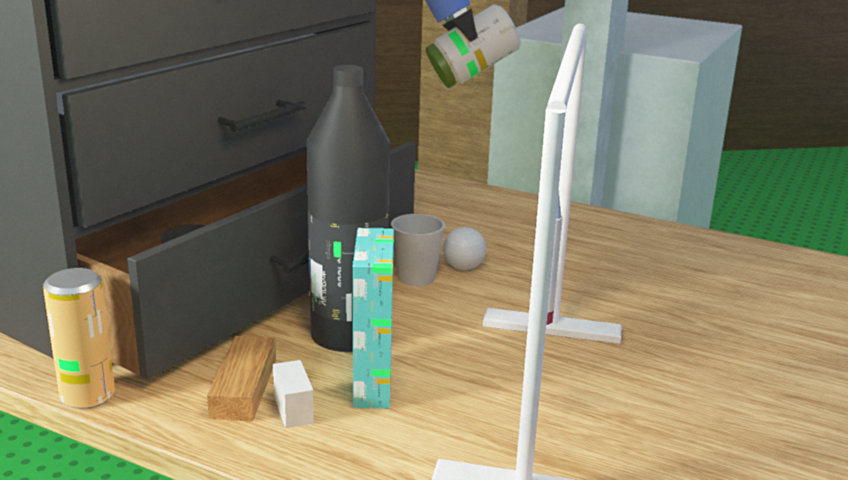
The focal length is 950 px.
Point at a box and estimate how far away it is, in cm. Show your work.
Pixel: (372, 318)
Edges: (370, 407), (373, 229)
Apparent size = sqrt((373 - 370)^2 + (407 - 229)^2) = 178 px
Real size ≈ 18.0 cm
Distance from the camera = focal length * real size / apparent size = 950 * 18.0 / 178 = 96.1 cm
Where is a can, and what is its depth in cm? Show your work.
Pixel: (79, 337)
Edges: (70, 269), (90, 407)
Apparent size = sqrt((90 - 70)^2 + (407 - 269)^2) = 139 px
Real size ≈ 13.9 cm
Distance from the camera = focal length * real size / apparent size = 950 * 13.9 / 139 = 95.0 cm
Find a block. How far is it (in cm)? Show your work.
Pixel: (293, 394)
Edges: (288, 362), (299, 425)
Apparent size = sqrt((299 - 288)^2 + (425 - 362)^2) = 64 px
Real size ≈ 6.5 cm
Distance from the camera = focal length * real size / apparent size = 950 * 6.5 / 64 = 96.5 cm
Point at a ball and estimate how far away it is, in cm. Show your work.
Pixel: (464, 248)
Edges: (443, 248), (485, 248)
Apparent size = 485 - 443 = 42 px
Real size ≈ 5.5 cm
Distance from the camera = focal length * real size / apparent size = 950 * 5.5 / 42 = 124.4 cm
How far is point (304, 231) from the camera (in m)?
1.127
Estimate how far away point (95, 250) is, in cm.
110.9
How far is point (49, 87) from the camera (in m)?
0.888
